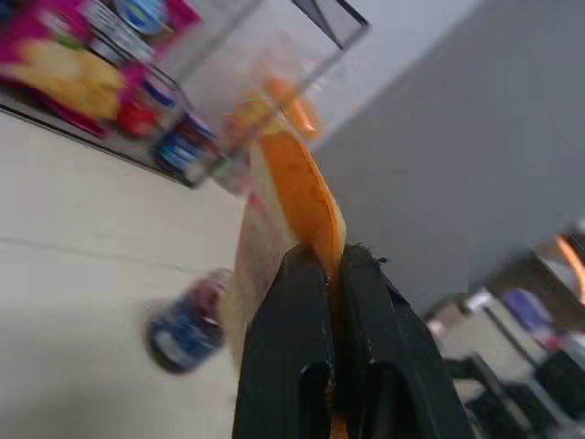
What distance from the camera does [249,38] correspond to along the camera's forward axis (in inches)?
22.67

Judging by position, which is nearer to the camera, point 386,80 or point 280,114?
point 280,114

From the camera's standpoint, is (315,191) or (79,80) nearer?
(315,191)

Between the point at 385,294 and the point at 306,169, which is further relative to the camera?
the point at 306,169

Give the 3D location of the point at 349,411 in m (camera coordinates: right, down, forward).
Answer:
(0.010, 0.034, 0.064)

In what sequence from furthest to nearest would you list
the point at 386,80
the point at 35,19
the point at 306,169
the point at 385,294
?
the point at 386,80 → the point at 35,19 → the point at 306,169 → the point at 385,294

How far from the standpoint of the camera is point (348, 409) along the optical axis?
6.5 centimetres

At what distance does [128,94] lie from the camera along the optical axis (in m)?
0.403

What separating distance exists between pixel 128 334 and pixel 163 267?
102 mm

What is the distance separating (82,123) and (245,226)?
0.358 meters

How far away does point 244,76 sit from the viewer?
1.974 ft

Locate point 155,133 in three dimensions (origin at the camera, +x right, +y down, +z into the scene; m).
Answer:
(-0.193, -0.125, 0.515)

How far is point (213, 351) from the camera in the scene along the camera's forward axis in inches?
11.51

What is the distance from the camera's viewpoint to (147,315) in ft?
1.025

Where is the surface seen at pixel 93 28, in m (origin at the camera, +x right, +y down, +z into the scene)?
(-0.185, -0.180, 0.335)

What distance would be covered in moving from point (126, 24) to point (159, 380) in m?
0.329

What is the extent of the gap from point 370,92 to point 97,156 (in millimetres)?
623

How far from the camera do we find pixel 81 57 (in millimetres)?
343

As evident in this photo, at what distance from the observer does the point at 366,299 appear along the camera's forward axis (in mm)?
66

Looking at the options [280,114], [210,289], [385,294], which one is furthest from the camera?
[280,114]

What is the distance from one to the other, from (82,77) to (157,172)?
0.547ft

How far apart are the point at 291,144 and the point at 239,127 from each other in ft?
1.842

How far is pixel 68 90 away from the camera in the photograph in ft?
1.175
